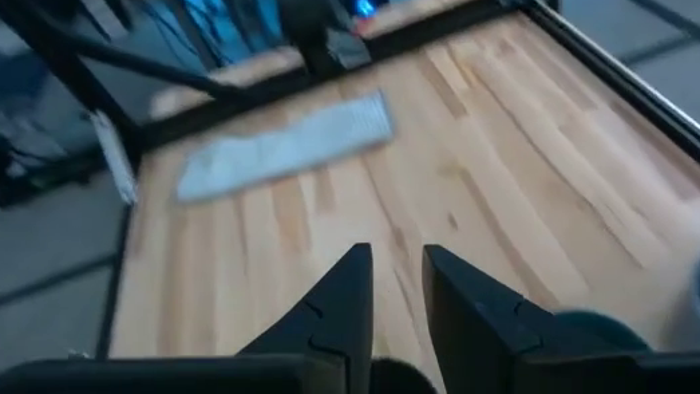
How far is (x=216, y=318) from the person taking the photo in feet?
1.744

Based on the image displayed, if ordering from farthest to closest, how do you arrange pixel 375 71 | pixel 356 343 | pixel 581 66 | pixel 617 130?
pixel 375 71 > pixel 581 66 > pixel 617 130 > pixel 356 343

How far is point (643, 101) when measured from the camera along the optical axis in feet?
1.742

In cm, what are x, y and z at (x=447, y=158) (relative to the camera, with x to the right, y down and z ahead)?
(13.3, -5.2, 58.6)

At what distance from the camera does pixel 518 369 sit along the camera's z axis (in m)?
0.060

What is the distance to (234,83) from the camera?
852mm

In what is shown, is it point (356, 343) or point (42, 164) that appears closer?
point (356, 343)

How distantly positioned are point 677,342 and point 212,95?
2.346ft

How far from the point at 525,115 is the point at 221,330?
48.2 centimetres

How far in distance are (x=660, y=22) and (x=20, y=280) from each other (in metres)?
2.897

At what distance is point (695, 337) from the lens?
0.275 meters

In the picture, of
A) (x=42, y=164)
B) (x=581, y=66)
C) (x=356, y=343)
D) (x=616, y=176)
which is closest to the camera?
(x=356, y=343)

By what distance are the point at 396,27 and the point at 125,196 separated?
56.0 cm

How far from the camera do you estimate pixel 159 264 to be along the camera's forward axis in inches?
24.18

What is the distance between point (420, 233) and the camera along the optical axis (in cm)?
52.2

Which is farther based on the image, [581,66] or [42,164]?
[42,164]

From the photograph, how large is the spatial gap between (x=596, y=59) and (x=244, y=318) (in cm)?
59.2

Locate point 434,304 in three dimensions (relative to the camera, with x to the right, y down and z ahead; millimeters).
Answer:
(19, 24, 97)

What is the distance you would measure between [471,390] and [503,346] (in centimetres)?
1.9

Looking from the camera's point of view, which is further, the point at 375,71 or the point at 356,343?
the point at 375,71

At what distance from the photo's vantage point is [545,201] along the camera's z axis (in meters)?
0.499

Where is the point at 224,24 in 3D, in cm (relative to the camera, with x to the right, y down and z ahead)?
(-52.8, -72.5, 183.3)

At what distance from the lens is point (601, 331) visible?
268mm
